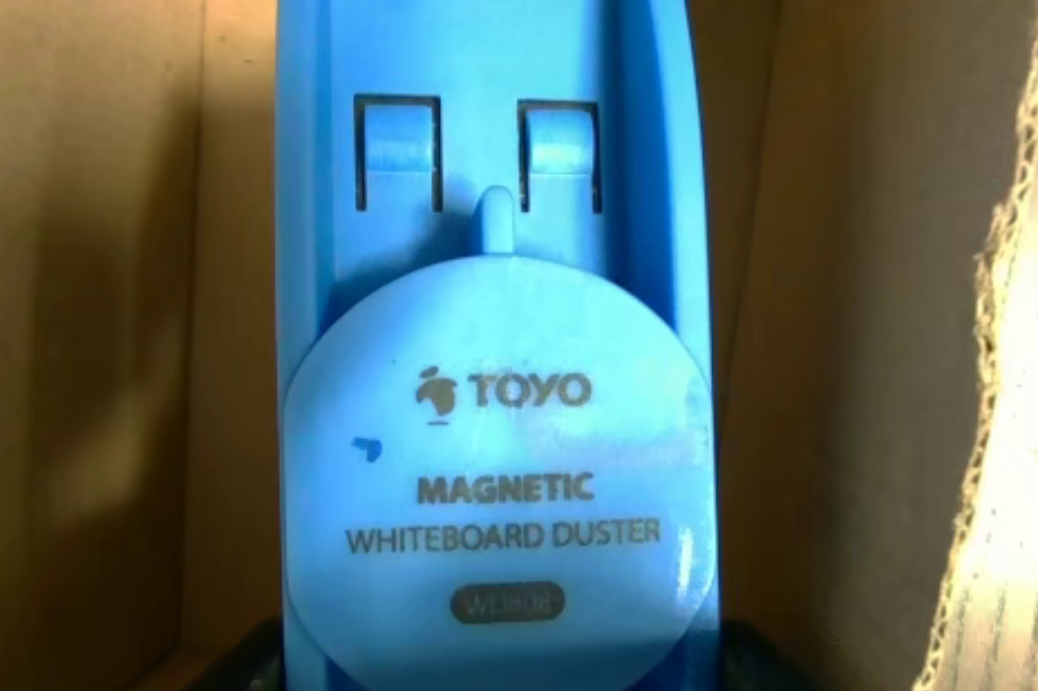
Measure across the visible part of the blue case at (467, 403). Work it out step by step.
True span ≈ 4.4 cm
Edge pixels: (283, 407), (713, 398)
Apparent span = √((713 - 283)² + (407 - 398)²) = 430 px
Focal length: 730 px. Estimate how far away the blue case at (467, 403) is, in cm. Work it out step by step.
Distance from the camera = focal length · true span / apparent span = 730 · 4.4 / 430 = 7.5 cm
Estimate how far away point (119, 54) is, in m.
0.139
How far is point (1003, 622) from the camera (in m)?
0.163
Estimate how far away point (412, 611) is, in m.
0.074
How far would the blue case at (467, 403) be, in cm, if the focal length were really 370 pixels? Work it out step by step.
Distance from the camera = focal length · true span / apparent span = 370 · 4.4 / 430 = 3.8 cm
